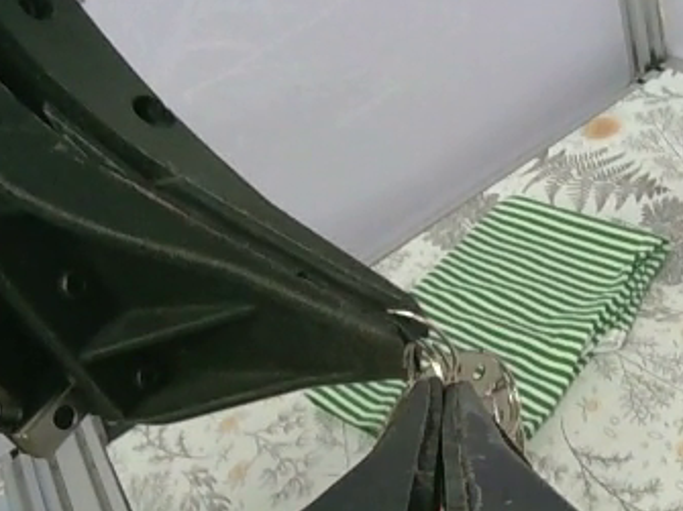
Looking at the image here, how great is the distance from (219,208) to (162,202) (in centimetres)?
1.2

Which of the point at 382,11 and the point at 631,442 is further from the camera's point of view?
the point at 382,11

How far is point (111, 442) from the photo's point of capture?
73.9cm

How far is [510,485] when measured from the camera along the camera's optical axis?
9.2 centimetres

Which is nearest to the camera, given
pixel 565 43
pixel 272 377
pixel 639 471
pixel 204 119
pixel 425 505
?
pixel 425 505

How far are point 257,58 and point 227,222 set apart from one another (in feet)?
1.892

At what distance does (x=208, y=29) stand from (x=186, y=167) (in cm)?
55.1

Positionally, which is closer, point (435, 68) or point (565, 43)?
point (435, 68)

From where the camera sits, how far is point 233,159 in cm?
76.2

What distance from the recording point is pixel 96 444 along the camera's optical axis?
2.424ft

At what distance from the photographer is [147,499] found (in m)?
0.668

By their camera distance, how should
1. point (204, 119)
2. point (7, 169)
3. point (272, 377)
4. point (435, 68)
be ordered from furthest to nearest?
point (435, 68), point (204, 119), point (272, 377), point (7, 169)

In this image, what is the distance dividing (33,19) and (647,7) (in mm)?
836

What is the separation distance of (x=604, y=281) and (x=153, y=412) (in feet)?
1.644

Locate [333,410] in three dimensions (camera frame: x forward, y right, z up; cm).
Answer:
(65.2, -0.5, -12.7)

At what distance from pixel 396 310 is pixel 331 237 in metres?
0.672

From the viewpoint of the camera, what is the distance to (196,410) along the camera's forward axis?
197 millimetres

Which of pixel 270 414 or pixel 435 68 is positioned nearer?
pixel 270 414

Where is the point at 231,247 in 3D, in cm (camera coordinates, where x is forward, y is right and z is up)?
(17.4, -2.3, 0.2)

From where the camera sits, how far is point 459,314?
26.68 inches

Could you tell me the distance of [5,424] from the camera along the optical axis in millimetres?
202

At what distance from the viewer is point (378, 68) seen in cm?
78.4

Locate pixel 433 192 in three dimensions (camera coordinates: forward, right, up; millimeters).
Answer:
(876, 102, 69)
